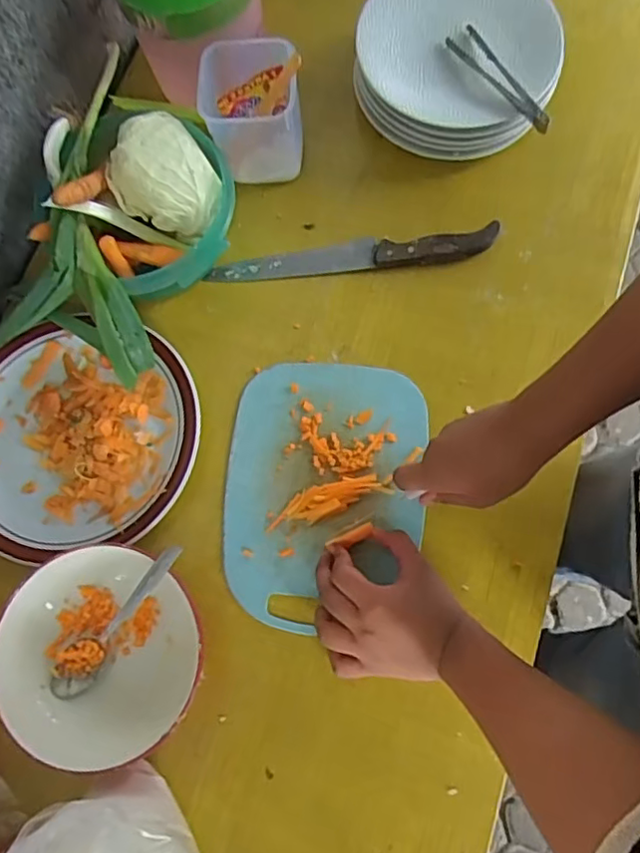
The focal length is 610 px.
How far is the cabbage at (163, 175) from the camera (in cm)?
57.2
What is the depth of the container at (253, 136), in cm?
62.1
